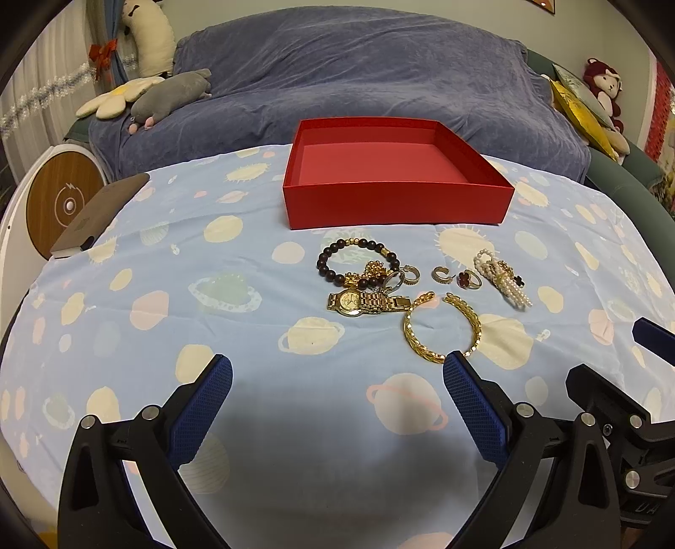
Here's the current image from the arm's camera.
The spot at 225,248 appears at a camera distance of 23.8 cm.
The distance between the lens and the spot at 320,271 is 21.2 cm.
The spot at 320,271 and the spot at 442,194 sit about 13.8 cm from each other.
